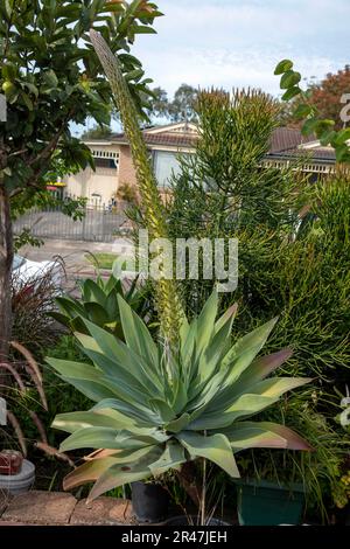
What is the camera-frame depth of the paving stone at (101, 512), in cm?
366.8
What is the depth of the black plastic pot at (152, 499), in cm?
358.0
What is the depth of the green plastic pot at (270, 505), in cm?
357.8
